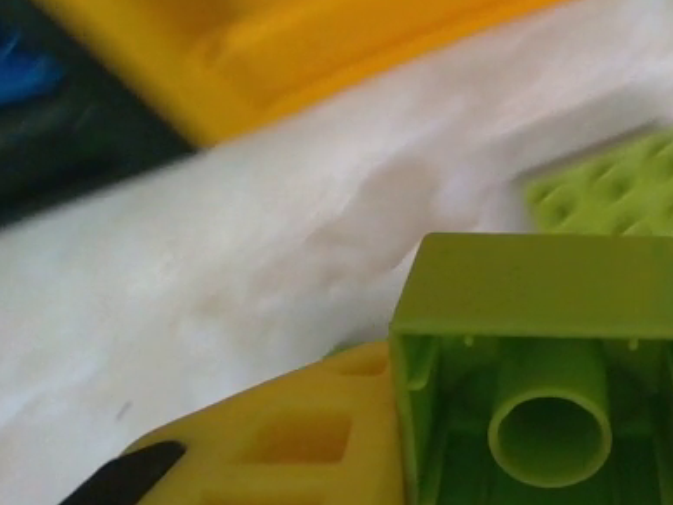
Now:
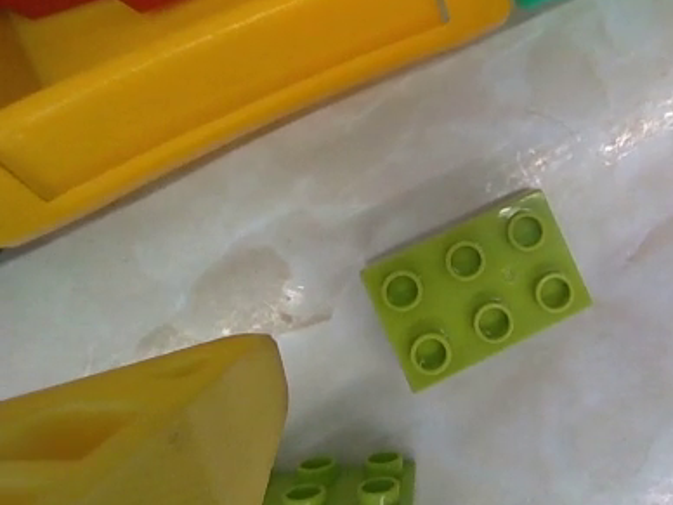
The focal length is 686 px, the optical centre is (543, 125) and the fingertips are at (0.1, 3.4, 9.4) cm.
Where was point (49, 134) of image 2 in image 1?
[281, 48]
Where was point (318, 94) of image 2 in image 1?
[491, 22]
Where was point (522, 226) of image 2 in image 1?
[665, 156]
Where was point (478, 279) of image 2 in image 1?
[622, 199]
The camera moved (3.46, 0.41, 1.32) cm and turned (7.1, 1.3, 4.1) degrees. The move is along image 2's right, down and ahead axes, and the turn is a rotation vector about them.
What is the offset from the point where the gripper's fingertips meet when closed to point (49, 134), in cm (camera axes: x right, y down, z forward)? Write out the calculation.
Match in image 1: (281, 48)
Lens distortion: small
Without the rotation = (281, 48) rotated by (-7.1, -1.3, -4.1) degrees = (262, 152)
Disparity in x = 262 - 49 = 213 px
Pixels from centre = 262 - 543 = -281 px
Depth = (focal length · move right - pixels from centre · move ahead) / disparity = (686 · 3.46 - (-281) · 1.32) / 213 = (2373.56 - (-370.92)) / 213 = 2744.48 / 213 = 12.9 cm
Right of the camera = (x - centre x) · depth / focal length = (49 - 543) · 12.9 / 686 = -9.3 cm
Down from the camera = (y - centre y) · depth / focal length = (134 - 125) · 12.9 / 686 = 0.2 cm
Offset = (right, down, depth) - fingertips = (-9.3, 0.2, 12.9) - (0.1, 3.4, 9.4) = (-9.4, -3.2, 3.5) cm
Between the fingers? no
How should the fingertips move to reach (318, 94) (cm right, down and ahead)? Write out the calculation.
Match in image 1: (491, 22)
Lens distortion: small
Without the rotation = (491, 22) rotated by (-7.1, -1.3, -4.1) degrees = (472, 112)
Disparity in x = 472 - 318 = 154 px
Pixels from centre = 472 - 543 = -71 px
Depth = (focal length · move right - pixels from centre · move ahead) / disparity = (686 · 3.46 - (-71) · 1.32) / 154 = (2373.56 - (-93.72)) / 154 = 2467.28 / 154 = 16.0 cm
Right of the camera = (x - centre x) · depth / focal length = (318 - 543) · 16.0 / 686 = -5.2 cm
Down from the camera = (y - centre y) · depth / focal length = (94 - 125) · 16.0 / 686 = -0.7 cm
Offset = (right, down, depth) - fingertips = (-5.2, -0.7, 16.0) - (0.1, 3.4, 9.4) = (-5.3, -4.1, 6.6) cm
Between the fingers? no
